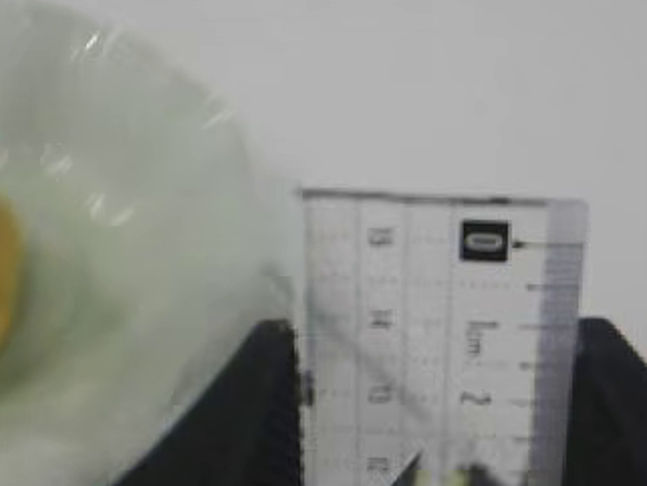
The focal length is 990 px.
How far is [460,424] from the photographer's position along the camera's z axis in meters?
0.113

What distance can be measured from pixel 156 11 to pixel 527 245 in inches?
19.00

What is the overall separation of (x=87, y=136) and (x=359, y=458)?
1.188 ft

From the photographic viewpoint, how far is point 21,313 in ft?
1.376

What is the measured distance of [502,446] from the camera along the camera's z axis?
0.114 m

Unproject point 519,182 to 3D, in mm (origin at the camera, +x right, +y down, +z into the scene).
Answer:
(104, -32, 523)

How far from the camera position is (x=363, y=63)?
21.92 inches

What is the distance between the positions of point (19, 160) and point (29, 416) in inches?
4.81

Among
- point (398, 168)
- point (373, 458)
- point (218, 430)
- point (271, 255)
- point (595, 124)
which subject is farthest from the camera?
point (595, 124)

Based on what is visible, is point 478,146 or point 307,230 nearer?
point 307,230

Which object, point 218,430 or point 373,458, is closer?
point 218,430

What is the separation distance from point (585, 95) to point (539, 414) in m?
0.497

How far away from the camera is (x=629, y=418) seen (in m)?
0.091

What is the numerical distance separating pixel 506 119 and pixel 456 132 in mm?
35

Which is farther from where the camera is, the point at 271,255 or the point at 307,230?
the point at 271,255

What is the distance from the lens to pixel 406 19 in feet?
1.937

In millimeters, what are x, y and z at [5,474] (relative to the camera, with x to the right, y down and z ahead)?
(-113, 82, 384)

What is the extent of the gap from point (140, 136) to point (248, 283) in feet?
0.322

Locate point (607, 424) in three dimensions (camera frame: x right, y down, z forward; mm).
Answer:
(26, 17, 92)

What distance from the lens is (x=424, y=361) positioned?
109 millimetres

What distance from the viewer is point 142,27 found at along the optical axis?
21.29 inches

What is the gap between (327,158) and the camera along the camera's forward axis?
0.507 meters

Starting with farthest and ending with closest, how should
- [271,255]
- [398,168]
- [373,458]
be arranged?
[398,168] > [271,255] > [373,458]
